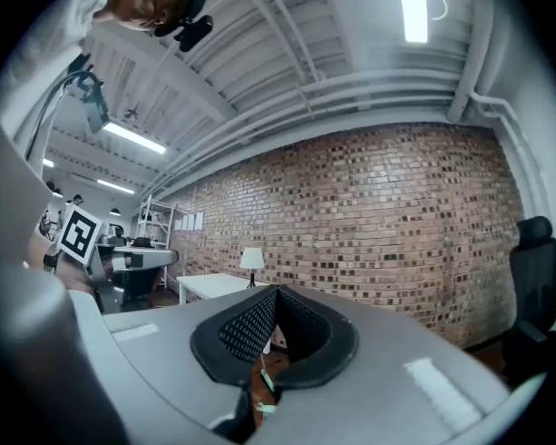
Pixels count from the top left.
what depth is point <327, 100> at Approximately 103.4 cm.
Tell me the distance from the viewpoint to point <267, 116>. Approximately 129.5 cm.
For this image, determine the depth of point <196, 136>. Approximately 201.2 cm.
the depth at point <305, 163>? Approximately 141.1 cm.
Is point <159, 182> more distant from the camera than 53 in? Yes.
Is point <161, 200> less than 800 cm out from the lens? Yes.
